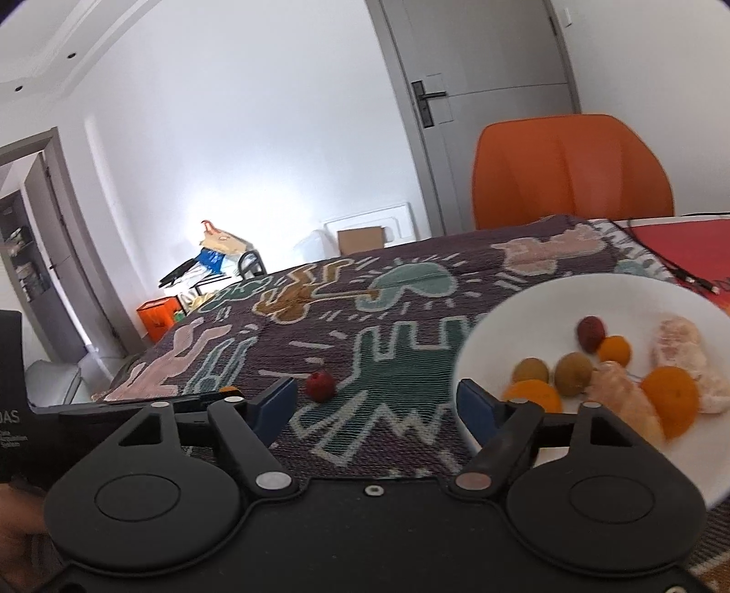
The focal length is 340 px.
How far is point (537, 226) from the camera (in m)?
0.454
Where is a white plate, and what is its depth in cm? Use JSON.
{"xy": [536, 322], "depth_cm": 23.0}
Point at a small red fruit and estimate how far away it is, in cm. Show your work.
Position in the image: (320, 386)
Edge pixels: (311, 373), (329, 399)
Apparent span = √((329 - 311)² + (399 - 373)²) = 32 px
Actual span ≈ 2.4 cm
Depth = focal length × actual span / apparent span = 340 × 2.4 / 32 = 25.5 cm
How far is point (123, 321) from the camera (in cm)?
227.3
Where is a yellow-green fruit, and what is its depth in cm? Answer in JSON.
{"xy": [574, 369], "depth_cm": 17.9}
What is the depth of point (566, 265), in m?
0.327
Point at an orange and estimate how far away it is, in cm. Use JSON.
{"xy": [533, 390], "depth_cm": 16.5}
